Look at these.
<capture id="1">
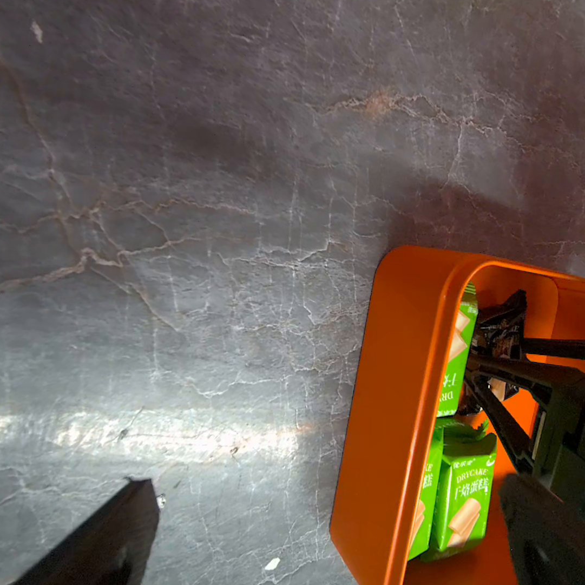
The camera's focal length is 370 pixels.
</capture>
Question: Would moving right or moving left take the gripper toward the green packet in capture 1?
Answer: Right

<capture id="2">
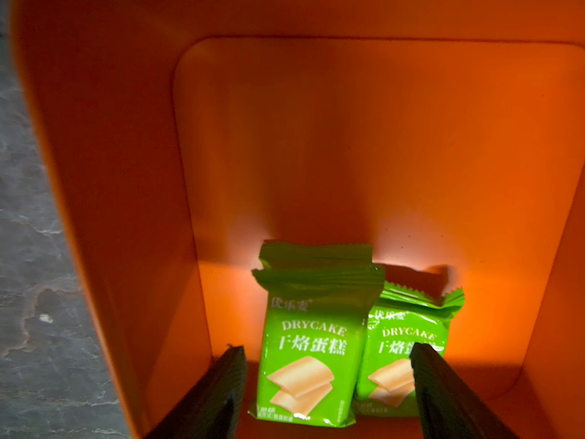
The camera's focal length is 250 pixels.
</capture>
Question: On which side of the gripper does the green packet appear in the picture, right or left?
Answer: Right

